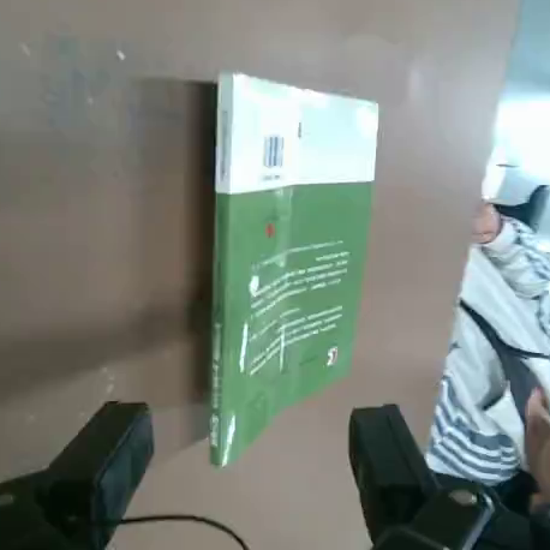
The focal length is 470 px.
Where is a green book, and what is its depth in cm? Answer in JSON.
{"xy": [294, 147], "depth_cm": 30.1}
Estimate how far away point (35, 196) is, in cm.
21.5
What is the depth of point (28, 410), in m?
0.238
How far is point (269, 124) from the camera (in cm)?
27.2
